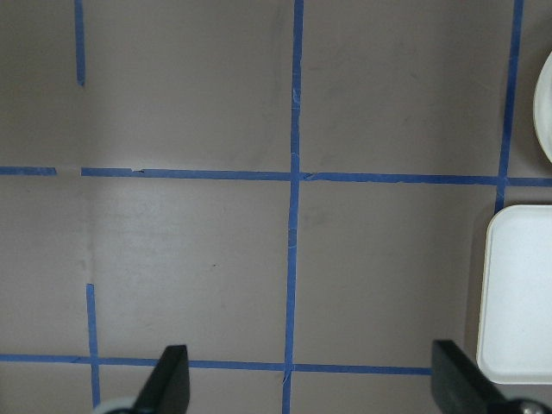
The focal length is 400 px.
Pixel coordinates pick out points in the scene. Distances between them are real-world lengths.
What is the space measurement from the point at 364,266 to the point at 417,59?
244 mm

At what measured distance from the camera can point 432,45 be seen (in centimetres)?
43.8

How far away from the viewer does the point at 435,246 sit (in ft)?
1.56

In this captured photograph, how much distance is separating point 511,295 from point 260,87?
387 mm

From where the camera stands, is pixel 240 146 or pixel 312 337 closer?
pixel 240 146

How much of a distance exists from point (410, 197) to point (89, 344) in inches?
17.26

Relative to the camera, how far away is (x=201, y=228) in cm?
48.0

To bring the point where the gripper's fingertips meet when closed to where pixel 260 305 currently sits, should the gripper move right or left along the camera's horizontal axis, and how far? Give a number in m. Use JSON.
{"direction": "left", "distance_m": 0.032}

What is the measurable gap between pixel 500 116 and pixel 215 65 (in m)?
0.33

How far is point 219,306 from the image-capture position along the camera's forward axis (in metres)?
0.50

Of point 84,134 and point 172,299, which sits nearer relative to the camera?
point 84,134

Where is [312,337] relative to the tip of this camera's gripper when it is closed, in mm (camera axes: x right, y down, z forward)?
(32, 104, 339)

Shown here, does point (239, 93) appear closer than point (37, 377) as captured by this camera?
Yes

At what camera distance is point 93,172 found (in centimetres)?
47.3

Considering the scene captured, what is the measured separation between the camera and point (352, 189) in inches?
18.41

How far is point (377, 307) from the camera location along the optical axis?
0.49 m

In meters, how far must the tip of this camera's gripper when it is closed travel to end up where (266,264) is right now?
0.33

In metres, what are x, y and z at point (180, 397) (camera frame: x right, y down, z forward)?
(-0.032, 0.064, 0.135)

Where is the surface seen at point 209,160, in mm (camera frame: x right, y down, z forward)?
(-79, -55, 466)

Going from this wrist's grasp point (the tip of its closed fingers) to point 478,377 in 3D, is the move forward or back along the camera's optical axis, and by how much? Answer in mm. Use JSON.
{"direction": "back", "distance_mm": 44}

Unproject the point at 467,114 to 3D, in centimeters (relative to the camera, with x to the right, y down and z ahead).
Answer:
(21.4, -10.6, 45.0)

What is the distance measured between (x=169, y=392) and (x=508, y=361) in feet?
1.67

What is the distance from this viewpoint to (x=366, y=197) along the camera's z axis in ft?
1.54

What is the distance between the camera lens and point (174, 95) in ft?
1.49

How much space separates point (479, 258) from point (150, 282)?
0.40 m
